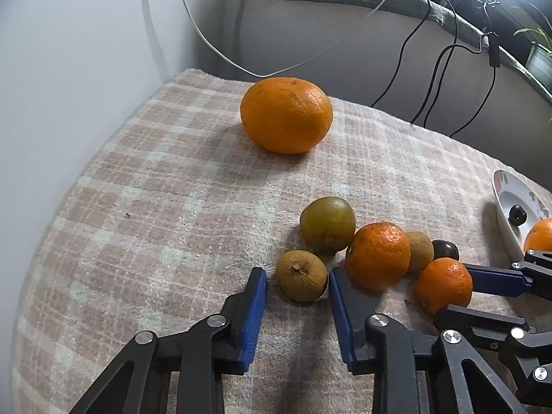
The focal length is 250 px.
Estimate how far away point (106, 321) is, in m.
0.087
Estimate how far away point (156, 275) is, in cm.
11.1
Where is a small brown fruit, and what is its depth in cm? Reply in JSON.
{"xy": [301, 273], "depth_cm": 11.4}
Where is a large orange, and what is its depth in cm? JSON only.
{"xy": [286, 115], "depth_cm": 16.2}
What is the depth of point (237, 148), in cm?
18.9
